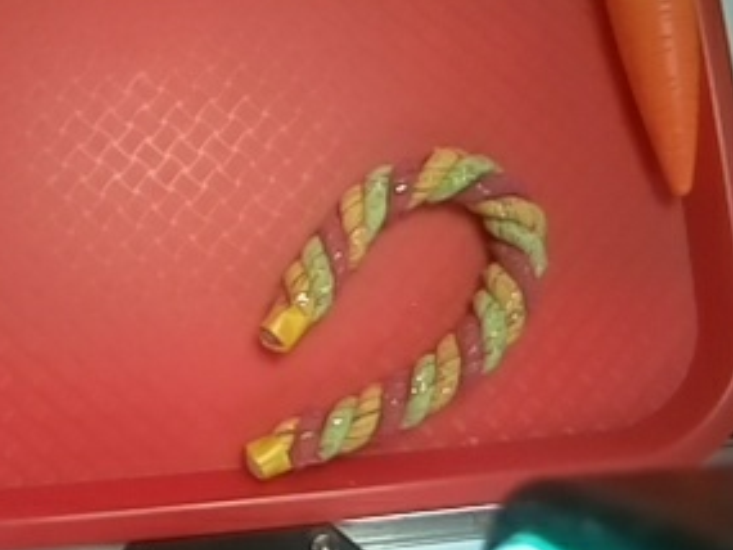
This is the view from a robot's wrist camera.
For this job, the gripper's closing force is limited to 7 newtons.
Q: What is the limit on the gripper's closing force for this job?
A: The gripper's closing force is limited to 7 newtons.
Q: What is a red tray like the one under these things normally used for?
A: It is normally used for carrying or holding food and other items.
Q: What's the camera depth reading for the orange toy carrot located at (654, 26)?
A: 31.2cm
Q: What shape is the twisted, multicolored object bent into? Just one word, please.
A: Hook
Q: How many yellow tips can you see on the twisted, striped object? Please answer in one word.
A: Two
